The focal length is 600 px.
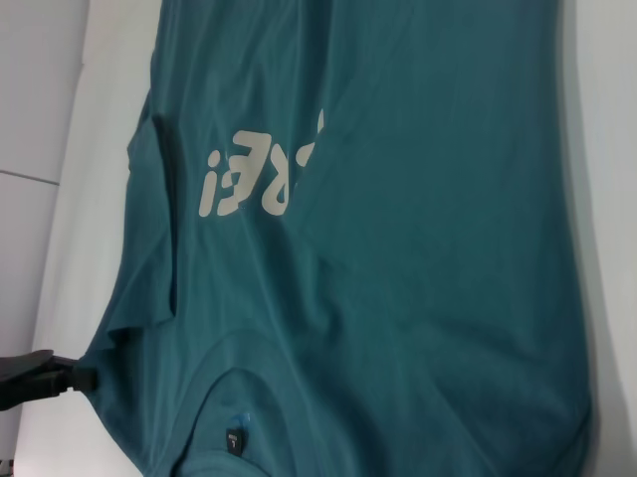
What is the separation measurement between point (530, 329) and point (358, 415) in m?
0.095

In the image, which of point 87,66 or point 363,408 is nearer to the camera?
point 363,408

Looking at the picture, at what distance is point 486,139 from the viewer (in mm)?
236

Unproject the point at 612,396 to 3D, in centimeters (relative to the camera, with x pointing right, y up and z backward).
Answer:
(9.2, -4.9, -19.4)

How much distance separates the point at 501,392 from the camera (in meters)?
0.220

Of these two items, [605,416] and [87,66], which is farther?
[87,66]

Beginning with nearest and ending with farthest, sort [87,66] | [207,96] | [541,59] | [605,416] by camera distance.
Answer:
[605,416]
[541,59]
[207,96]
[87,66]

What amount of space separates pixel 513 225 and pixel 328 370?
119 millimetres

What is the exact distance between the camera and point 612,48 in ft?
0.700

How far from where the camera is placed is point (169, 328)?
45.7cm

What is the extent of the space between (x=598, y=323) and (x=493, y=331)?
0.036m

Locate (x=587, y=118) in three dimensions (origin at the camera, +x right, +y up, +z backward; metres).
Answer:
(0.094, 0.044, -0.217)

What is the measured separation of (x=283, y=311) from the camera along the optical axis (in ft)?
1.075

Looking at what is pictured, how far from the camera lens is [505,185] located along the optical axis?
0.224m

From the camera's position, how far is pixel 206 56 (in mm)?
504

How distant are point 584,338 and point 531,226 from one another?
0.137 ft

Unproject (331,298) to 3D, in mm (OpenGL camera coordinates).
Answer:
(4, -29, -298)

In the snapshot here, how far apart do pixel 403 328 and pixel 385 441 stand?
4.9 centimetres

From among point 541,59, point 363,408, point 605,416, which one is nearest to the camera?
point 605,416

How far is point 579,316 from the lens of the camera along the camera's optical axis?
0.673 ft

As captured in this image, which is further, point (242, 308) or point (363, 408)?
point (242, 308)

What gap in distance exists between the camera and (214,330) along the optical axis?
0.393m

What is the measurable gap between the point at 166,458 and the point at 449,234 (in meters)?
0.292
